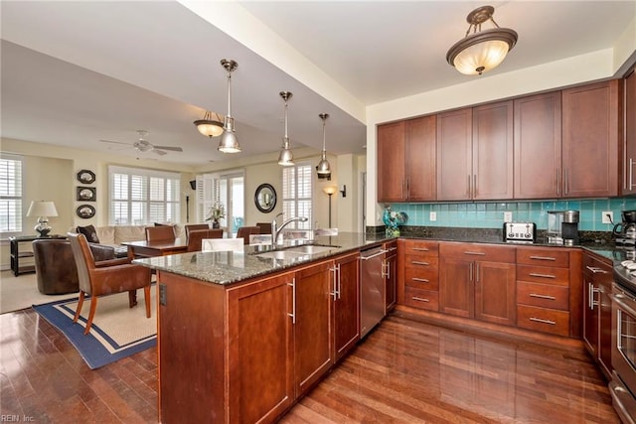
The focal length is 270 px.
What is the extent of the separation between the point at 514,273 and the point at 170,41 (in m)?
3.44

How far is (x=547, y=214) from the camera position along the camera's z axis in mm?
2963

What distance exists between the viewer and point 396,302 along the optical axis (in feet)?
10.6

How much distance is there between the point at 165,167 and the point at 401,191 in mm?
7300

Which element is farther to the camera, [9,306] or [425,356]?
[9,306]

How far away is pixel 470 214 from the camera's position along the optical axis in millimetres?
3395

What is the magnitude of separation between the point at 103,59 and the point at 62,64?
50.8 inches

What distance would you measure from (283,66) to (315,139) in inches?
83.1

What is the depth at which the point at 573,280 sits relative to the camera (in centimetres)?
236

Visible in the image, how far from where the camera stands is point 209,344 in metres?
1.29

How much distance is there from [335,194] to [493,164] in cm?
330

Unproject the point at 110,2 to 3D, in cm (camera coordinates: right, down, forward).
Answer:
(-112, -114, 146)

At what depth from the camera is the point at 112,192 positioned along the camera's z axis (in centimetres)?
695

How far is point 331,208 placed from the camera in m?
5.96

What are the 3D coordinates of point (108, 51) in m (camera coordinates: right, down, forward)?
(-1.47, -1.13, 1.89)

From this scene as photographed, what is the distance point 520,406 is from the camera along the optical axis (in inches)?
66.7

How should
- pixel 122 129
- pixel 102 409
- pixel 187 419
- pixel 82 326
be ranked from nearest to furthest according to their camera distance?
pixel 187 419
pixel 102 409
pixel 82 326
pixel 122 129

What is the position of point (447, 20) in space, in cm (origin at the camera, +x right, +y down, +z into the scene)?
(96, -142, 200)

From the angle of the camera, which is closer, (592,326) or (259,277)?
(259,277)

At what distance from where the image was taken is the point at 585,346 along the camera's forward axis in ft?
7.47

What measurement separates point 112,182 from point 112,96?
14.4ft

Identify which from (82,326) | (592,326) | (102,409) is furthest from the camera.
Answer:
(82,326)
